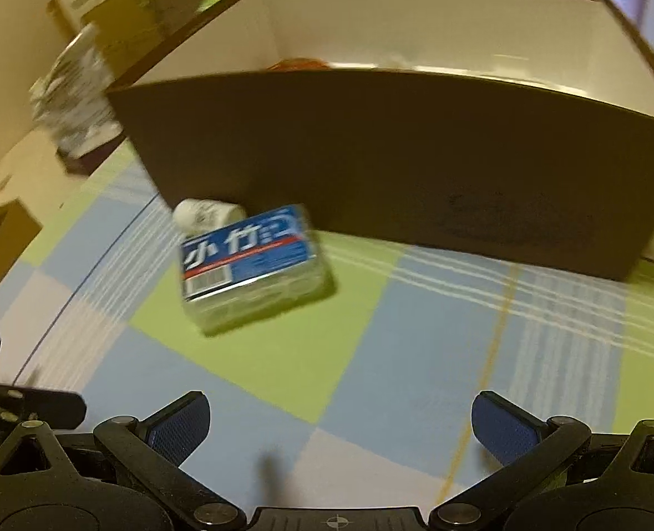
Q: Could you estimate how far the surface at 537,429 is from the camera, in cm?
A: approximately 9 centimeters
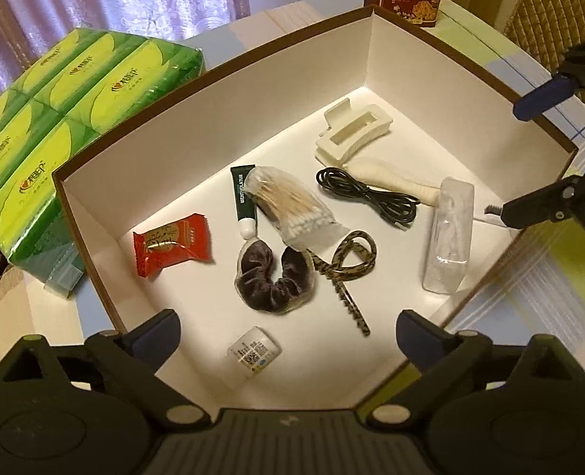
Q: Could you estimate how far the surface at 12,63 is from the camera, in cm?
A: approximately 82 centimeters
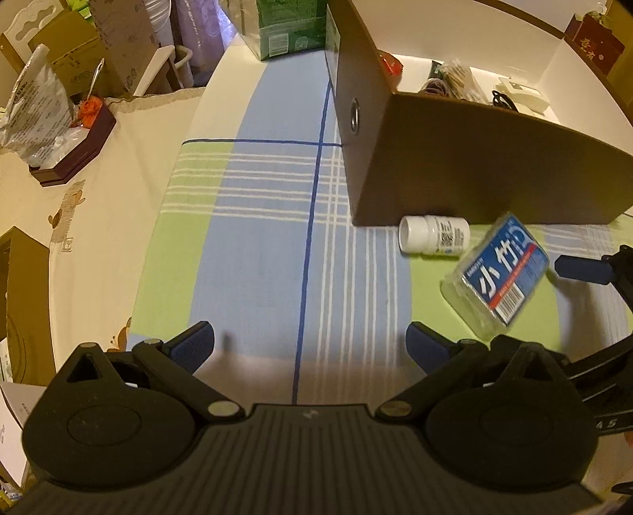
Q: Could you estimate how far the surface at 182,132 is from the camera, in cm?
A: approximately 60 centimeters
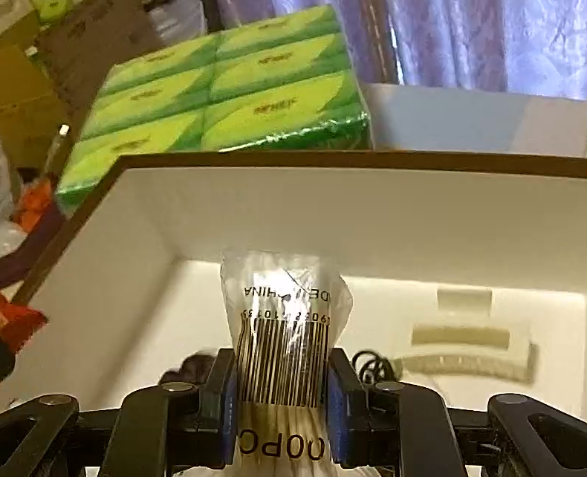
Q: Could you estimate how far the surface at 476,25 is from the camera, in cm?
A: approximately 133 centimeters
